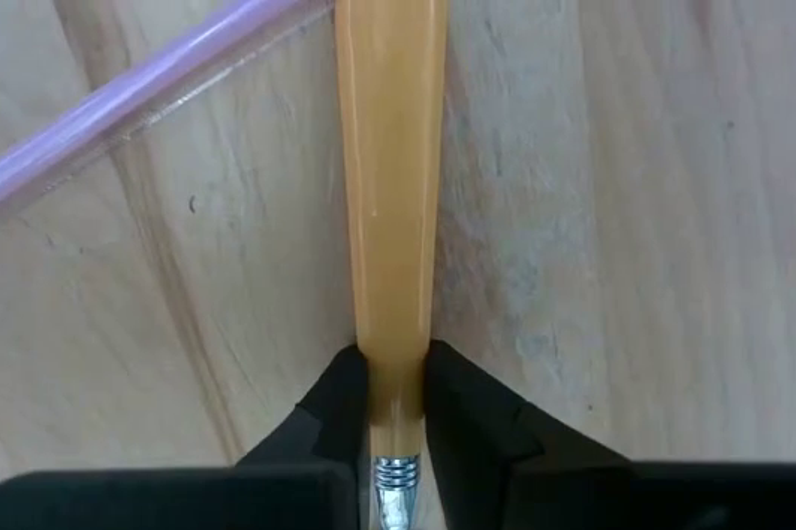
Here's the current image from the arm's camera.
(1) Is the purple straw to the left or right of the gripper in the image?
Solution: Left.
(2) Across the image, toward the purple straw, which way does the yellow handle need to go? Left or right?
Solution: Left.
